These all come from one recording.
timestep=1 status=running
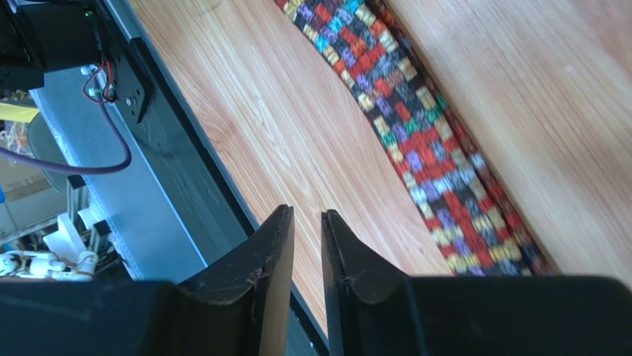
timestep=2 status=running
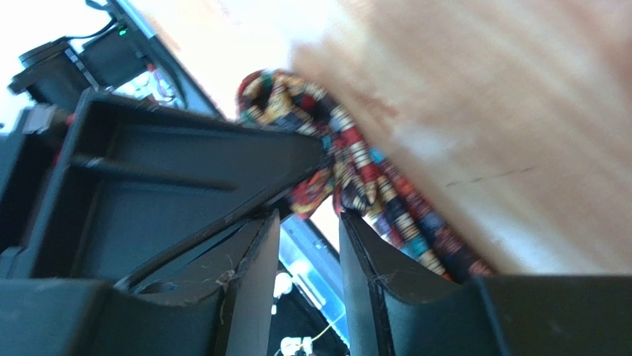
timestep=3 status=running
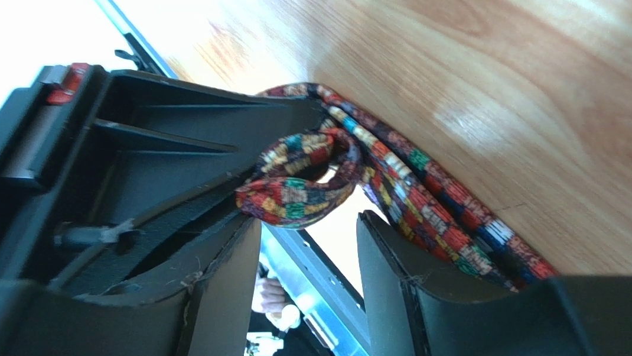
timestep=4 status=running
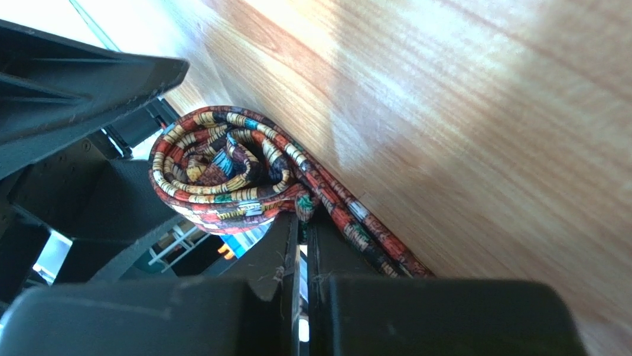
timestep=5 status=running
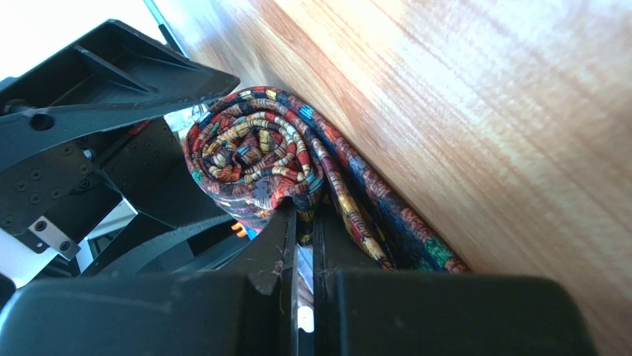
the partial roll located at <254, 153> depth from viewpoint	5.4 inches.
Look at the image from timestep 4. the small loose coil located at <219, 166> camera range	5.3 inches.
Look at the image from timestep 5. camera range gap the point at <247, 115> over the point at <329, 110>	1.3 inches.
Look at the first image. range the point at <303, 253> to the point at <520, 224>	6.6 inches.
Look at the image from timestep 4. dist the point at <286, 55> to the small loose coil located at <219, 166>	2.4 inches.
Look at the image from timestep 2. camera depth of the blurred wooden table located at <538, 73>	2.5 inches.
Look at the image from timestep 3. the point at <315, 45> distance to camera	5.2 inches.
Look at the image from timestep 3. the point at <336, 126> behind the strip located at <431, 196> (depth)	0.9 inches.
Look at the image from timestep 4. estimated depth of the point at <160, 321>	1.3 inches.
